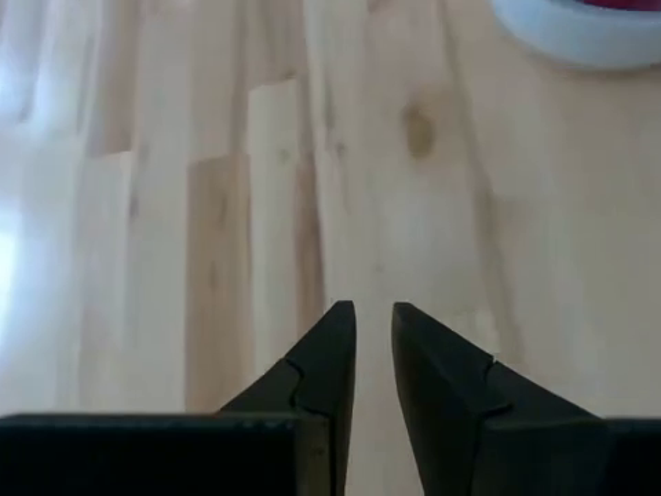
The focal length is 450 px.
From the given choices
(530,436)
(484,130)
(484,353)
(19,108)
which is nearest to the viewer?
(530,436)

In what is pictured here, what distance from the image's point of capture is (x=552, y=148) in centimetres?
25.1

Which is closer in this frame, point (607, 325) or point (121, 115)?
point (607, 325)

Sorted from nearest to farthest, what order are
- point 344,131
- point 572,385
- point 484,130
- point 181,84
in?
point 572,385, point 484,130, point 344,131, point 181,84

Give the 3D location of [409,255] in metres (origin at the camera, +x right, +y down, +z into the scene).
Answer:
(0.045, 0.004, 0.252)

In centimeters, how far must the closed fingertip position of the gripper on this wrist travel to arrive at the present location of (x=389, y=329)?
13.8

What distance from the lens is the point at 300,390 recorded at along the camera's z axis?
6.4 centimetres

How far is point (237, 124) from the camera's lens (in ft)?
0.995

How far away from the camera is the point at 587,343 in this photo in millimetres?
219

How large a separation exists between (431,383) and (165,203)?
0.862 feet

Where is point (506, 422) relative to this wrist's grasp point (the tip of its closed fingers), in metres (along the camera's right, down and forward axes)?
(0.011, 0.001, -0.055)

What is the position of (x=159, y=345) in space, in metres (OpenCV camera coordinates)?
(-0.104, 0.059, 0.270)

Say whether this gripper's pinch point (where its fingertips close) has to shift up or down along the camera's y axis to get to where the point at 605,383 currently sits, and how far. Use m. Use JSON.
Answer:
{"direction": "down", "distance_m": 0.045}

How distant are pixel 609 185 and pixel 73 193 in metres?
0.343

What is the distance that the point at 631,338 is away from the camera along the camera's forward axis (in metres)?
0.215

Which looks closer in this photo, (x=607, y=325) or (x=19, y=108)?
(x=607, y=325)

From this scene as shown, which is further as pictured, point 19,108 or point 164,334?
point 19,108

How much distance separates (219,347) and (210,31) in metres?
0.233

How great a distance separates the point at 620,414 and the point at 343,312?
18.6 cm

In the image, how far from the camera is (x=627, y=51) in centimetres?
22.6

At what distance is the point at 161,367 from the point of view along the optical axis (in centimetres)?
26.6

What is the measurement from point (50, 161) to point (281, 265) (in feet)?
0.668

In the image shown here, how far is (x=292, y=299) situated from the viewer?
260mm

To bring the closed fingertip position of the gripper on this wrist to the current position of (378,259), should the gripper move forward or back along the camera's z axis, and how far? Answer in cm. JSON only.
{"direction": "forward", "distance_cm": 14.6}

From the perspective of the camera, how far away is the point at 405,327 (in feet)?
0.293

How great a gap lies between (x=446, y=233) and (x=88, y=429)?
0.764ft

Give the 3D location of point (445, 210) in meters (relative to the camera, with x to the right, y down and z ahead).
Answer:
(0.066, -0.022, 0.254)
